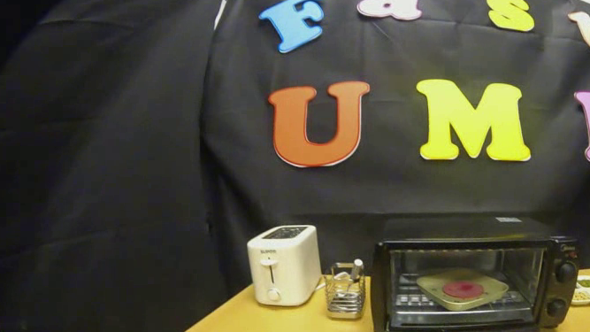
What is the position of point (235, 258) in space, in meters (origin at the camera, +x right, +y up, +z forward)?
(-0.213, -0.333, 0.892)

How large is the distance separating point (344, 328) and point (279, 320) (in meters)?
0.133

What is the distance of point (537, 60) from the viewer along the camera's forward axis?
25.42 inches

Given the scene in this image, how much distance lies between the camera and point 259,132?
88.8cm

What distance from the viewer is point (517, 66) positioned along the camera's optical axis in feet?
2.216

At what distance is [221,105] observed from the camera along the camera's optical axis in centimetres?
91.5

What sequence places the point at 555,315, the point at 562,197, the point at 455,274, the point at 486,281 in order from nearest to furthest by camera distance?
the point at 555,315, the point at 486,281, the point at 455,274, the point at 562,197

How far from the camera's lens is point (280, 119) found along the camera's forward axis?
87.7 centimetres

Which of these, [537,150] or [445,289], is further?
[537,150]

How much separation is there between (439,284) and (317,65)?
79.7 cm

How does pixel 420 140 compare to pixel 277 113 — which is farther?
pixel 277 113

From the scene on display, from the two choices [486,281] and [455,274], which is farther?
[455,274]

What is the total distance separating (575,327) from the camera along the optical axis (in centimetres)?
21.1

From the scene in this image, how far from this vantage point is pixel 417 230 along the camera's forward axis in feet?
1.330

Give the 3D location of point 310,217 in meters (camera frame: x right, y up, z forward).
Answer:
(0.044, -0.165, 0.797)

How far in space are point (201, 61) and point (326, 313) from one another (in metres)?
0.936

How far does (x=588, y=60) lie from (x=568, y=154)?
0.486m

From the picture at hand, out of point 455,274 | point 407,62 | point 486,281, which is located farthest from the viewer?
point 407,62

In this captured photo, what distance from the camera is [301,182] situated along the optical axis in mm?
825

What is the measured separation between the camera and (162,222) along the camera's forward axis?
0.752 m

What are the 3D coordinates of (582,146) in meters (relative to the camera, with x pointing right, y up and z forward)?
(0.827, 0.141, 0.525)

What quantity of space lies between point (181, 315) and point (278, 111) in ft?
2.509

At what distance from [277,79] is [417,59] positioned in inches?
17.54
